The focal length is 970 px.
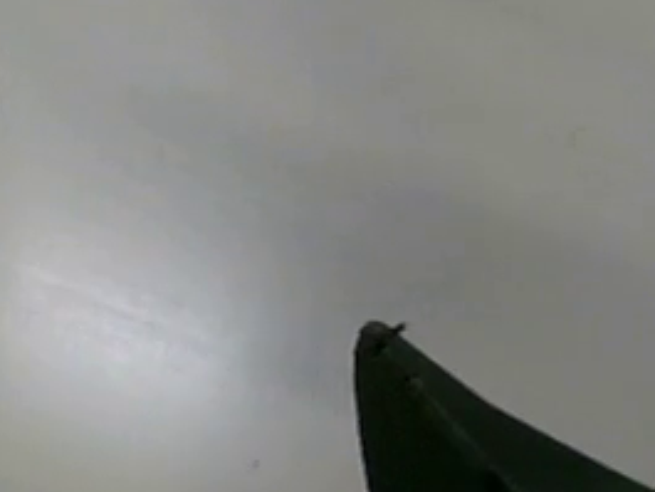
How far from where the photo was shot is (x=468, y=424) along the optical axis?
0.105 metres

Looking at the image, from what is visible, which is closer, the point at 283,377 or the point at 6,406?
the point at 6,406

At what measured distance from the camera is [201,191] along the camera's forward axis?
333mm

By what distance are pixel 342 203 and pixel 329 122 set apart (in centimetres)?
3.1

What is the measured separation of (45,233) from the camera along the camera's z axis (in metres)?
0.325

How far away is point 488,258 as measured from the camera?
14.73 inches

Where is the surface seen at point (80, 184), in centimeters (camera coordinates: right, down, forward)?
(-8.4, -2.1, 32.1)

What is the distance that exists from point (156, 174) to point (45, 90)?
4.7cm

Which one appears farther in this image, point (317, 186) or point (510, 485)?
point (317, 186)

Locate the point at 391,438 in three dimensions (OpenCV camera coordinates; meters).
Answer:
(0.008, 0.024, 0.125)

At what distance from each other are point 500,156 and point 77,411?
180 mm

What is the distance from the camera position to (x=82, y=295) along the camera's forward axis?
33.7cm

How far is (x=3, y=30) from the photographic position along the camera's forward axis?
0.295 m

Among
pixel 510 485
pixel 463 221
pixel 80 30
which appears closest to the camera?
pixel 510 485

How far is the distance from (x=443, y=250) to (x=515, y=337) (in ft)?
0.166

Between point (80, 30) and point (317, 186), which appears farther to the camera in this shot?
point (317, 186)

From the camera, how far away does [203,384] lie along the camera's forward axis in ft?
1.195

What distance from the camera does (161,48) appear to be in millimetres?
311

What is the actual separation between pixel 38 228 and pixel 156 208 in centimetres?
4.1

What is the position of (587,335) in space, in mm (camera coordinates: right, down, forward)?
(100, 35, 400)

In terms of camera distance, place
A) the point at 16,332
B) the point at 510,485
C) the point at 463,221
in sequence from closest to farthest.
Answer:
1. the point at 510,485
2. the point at 16,332
3. the point at 463,221

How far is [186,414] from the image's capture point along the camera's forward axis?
0.367 meters

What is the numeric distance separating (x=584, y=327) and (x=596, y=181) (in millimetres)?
62
